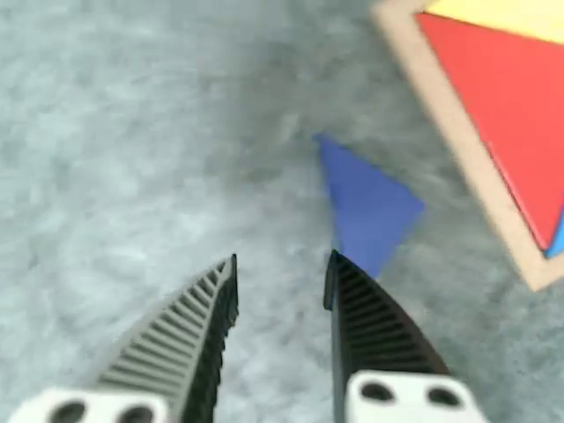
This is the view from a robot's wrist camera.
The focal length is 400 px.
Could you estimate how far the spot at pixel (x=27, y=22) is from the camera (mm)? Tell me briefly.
Around 147 mm.
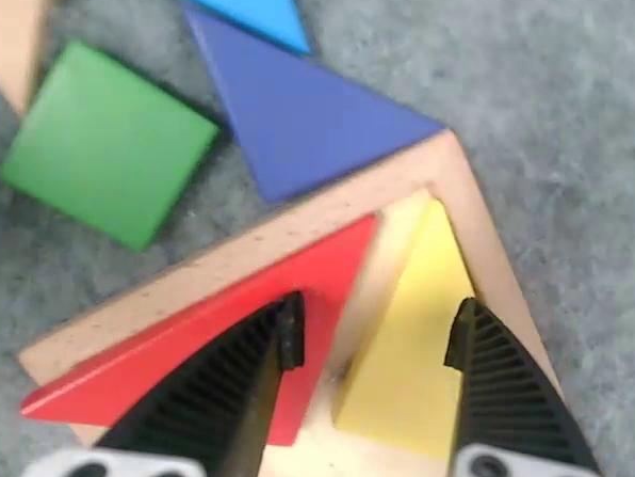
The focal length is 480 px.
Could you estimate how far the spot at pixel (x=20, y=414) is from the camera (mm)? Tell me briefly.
Around 145 mm.
